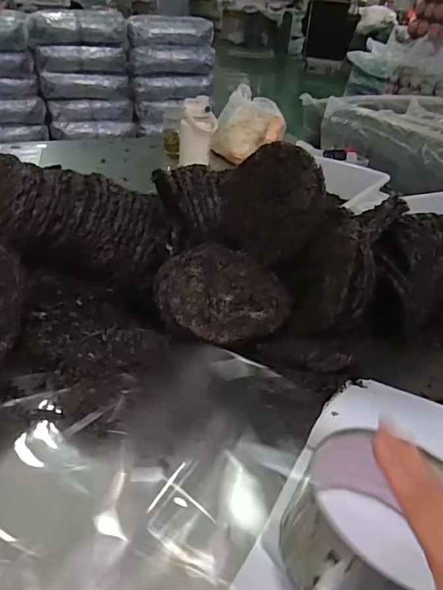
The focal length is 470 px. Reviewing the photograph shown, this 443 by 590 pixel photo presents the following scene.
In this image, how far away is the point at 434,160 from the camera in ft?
4.56

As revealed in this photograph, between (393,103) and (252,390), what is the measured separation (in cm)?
175.8

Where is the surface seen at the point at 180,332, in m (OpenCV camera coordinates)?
(-0.062, 0.057, 0.727)

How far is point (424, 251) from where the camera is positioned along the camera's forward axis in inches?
30.99

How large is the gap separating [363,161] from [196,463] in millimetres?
1283

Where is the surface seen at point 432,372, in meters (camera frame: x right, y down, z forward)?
(0.359, 0.132, 0.805)

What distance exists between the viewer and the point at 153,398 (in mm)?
669

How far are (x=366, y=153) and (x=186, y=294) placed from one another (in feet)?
3.74

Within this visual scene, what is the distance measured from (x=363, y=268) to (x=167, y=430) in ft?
1.19

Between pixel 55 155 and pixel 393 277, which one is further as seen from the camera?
pixel 55 155

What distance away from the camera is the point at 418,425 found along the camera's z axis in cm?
62.7

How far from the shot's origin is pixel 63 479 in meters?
0.58

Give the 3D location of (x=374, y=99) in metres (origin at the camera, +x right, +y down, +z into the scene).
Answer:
(0.623, -0.798, 1.929)

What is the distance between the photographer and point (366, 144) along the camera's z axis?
5.299 feet

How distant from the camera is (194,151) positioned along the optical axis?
1.50 meters

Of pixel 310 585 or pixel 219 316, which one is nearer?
pixel 310 585

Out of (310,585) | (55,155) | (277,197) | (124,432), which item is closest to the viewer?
(310,585)

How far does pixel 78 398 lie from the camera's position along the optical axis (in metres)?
0.65

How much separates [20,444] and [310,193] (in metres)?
0.55

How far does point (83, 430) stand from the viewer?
62.9 centimetres

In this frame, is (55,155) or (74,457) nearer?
(74,457)

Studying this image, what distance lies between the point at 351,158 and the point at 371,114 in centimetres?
26.7

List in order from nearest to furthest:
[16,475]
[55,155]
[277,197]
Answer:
[16,475] → [277,197] → [55,155]
